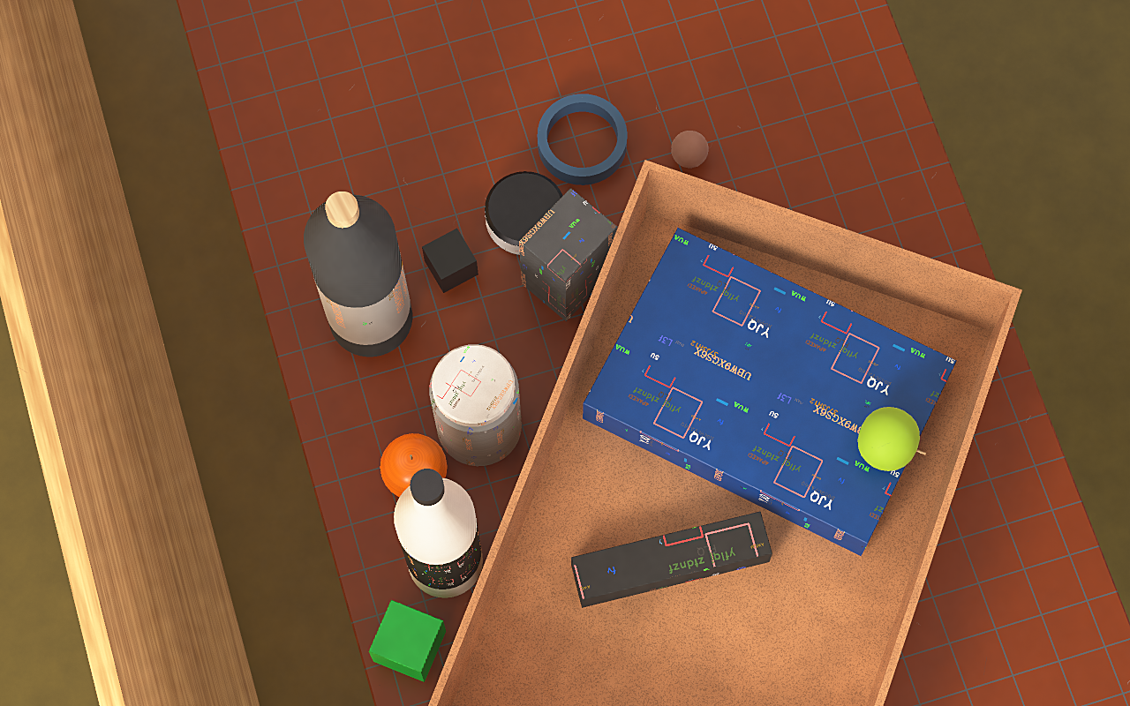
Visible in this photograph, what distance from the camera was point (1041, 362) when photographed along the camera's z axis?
3.257m

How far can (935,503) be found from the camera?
7.487 ft

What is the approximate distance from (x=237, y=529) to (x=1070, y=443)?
46.89 inches

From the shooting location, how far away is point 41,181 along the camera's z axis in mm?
2355

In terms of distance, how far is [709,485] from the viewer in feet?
7.567

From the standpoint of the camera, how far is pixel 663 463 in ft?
7.591

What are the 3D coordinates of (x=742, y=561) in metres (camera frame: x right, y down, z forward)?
(0.177, 0.208, 2.246)

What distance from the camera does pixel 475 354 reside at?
219.6 centimetres

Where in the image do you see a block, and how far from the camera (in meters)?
(450, 260), 2.343 meters

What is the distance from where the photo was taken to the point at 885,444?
7.216ft

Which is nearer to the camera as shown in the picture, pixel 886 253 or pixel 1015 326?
pixel 886 253

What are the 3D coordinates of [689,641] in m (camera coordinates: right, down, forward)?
(0.125, 0.288, 2.256)

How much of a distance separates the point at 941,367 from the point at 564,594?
0.445 metres

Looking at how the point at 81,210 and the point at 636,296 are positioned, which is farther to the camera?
the point at 81,210

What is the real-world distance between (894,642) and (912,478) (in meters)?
0.218

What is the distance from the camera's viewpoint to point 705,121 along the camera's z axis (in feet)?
7.994

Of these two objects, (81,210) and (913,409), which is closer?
(913,409)

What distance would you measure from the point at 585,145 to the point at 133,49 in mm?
1223
